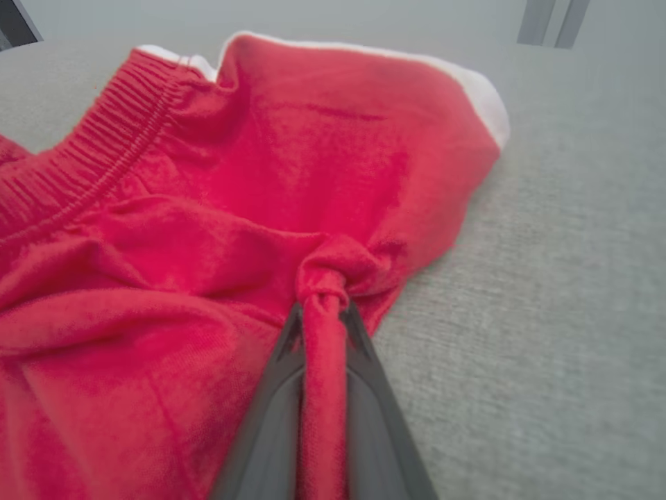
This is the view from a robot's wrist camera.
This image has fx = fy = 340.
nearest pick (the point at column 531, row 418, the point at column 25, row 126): point at column 531, row 418
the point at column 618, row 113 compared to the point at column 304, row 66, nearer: point at column 304, row 66
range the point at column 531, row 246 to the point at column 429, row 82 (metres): 0.06
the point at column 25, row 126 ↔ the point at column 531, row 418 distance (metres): 0.29
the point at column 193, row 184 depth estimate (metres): 0.12
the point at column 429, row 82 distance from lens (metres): 0.10
